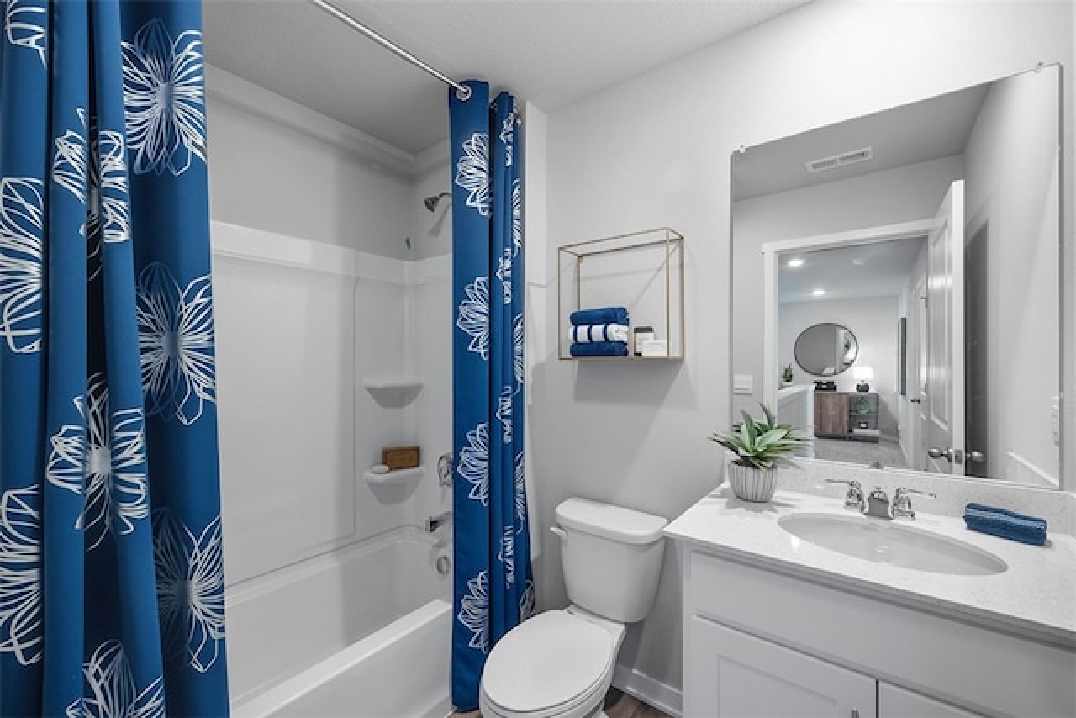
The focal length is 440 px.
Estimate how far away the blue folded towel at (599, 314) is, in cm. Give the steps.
Endpoints: (569, 316), (629, 315)
True size ≈ 23.2 cm
Apparent size = √((629 − 569)² + (316 − 315)²) = 60 px
Depth = focal length × true size / apparent size = 440 × 23.2 / 60 = 170.1 cm
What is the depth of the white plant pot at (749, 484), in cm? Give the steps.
Endpoints: (727, 477), (777, 477)
True size ≈ 15.5 cm
Apparent size = 777 − 727 = 50 px
Depth = focal length × true size / apparent size = 440 × 15.5 / 50 = 136.4 cm
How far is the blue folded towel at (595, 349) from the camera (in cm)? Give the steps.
Endpoints: (569, 349), (628, 349)
True size ≈ 22.9 cm
Apparent size = 628 − 569 = 59 px
Depth = focal length × true size / apparent size = 440 × 22.9 / 59 = 170.8 cm
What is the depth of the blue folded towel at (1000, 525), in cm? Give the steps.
Endpoints: (963, 514), (1047, 534)
True size ≈ 21.0 cm
Apparent size = √((1047 − 963)² + (534 − 514)²) = 86 px
Depth = focal length × true size / apparent size = 440 × 21.0 / 86 = 107.4 cm
